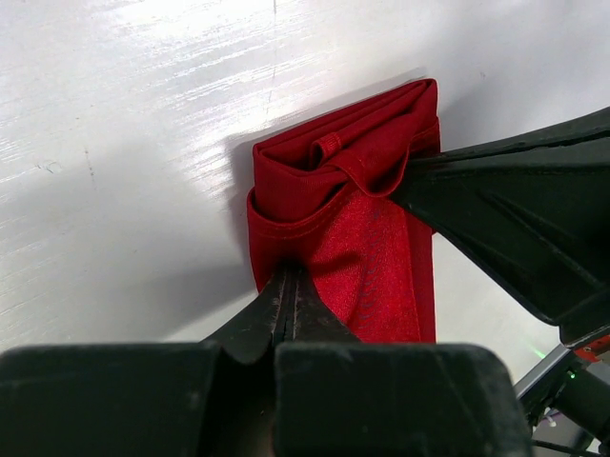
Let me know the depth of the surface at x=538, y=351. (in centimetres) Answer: The surface at x=538, y=351 sits about 40.0 centimetres away.
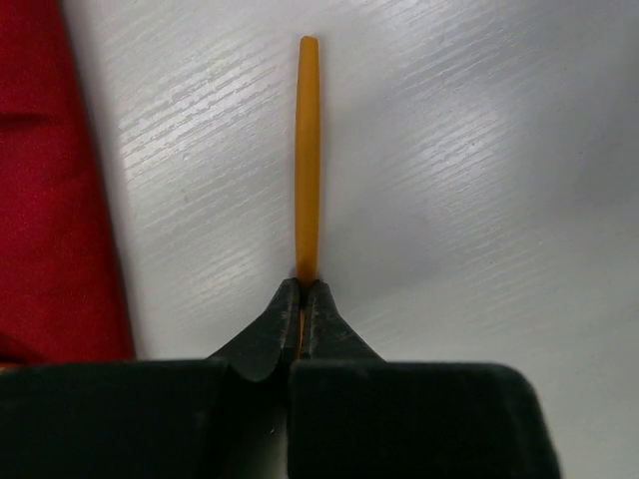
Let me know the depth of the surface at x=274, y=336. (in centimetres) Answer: The surface at x=274, y=336 sits about 9.0 centimetres away.
